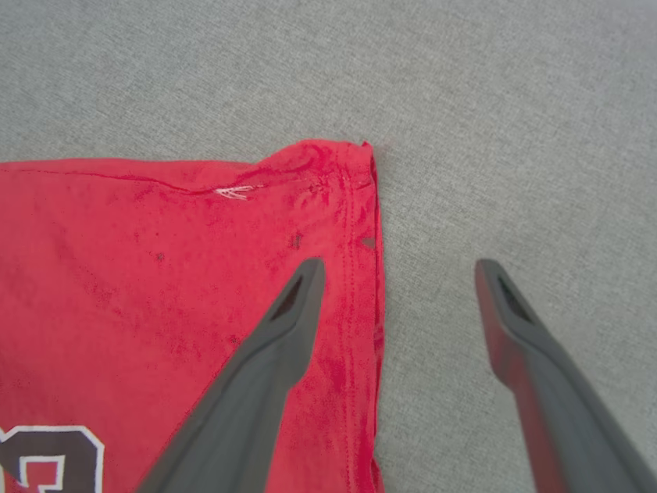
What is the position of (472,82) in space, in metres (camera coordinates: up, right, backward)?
(0.099, 0.086, -0.218)

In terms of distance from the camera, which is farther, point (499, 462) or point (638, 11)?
point (638, 11)

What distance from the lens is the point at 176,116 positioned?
23.1cm

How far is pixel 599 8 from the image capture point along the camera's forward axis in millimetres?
226

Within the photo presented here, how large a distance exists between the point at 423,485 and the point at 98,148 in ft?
0.845

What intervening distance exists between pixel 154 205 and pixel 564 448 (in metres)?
0.221

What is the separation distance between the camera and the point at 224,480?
0.058 meters

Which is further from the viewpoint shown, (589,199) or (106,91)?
(106,91)

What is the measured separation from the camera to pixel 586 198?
0.665 ft

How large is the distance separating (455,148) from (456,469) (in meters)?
0.179

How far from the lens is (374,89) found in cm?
22.1

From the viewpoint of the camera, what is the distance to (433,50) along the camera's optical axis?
224 mm

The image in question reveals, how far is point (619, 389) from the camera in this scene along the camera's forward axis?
0.622ft

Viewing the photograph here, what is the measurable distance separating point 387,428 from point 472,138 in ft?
0.556

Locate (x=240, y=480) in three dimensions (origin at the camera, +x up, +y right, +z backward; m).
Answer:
(-0.035, -0.013, -0.059)

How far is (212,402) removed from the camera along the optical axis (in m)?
0.068

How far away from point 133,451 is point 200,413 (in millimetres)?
178

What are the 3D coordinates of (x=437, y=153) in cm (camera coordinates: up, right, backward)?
(5.4, 6.2, -21.3)

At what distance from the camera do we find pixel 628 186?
7.95 inches

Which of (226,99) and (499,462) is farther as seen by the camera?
(226,99)
